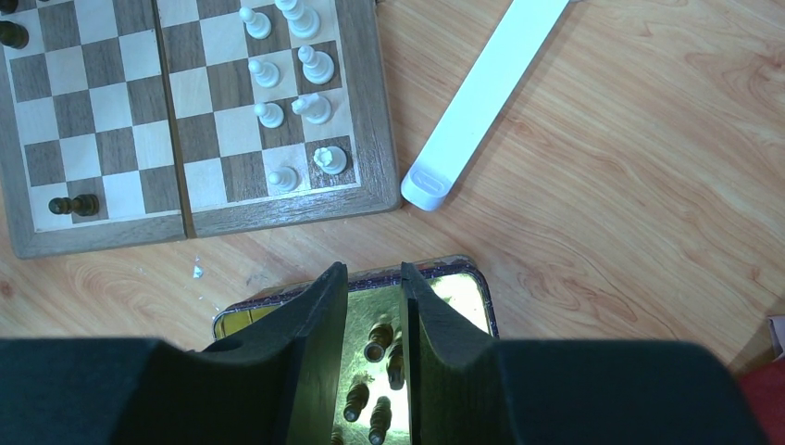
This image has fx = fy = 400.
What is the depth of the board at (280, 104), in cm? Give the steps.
True size: about 14.5 cm
Endpoints: (175, 119), (385, 91)
Apparent size = sqrt((385 - 175)^2 + (119 - 91)^2) = 212 px
Depth = focal length * true size / apparent size = 400 * 14.5 / 212 = 27.4 cm
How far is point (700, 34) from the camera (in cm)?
24.8
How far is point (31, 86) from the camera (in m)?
0.284
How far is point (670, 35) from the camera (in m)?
0.250
